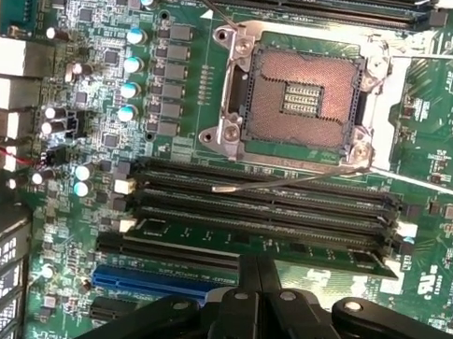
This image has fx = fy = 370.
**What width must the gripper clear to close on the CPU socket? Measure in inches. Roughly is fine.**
2

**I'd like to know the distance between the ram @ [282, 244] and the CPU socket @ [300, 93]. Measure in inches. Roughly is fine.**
3

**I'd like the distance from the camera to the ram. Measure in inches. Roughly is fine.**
8

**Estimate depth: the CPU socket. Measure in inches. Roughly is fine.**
8

